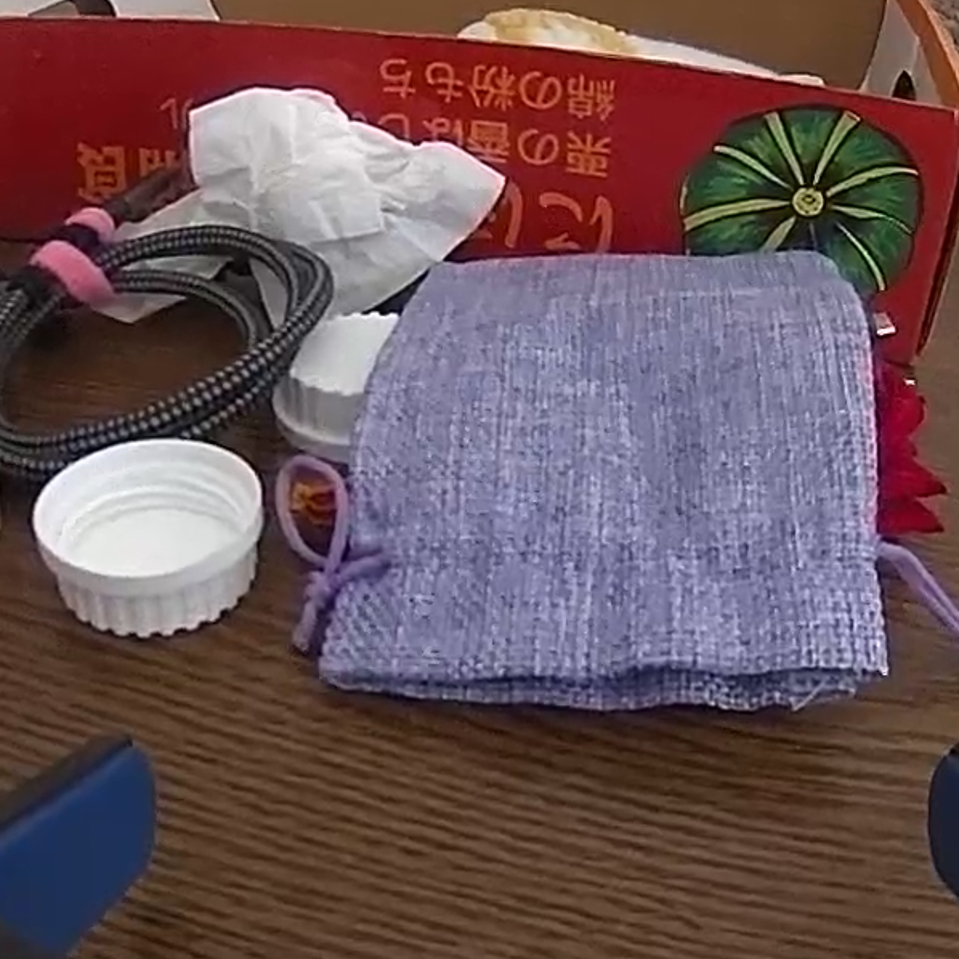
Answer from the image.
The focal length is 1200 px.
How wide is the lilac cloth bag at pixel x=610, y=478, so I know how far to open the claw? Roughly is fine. Around 9 cm, I'd say.
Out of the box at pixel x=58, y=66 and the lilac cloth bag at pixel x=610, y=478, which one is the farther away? It would be the box.
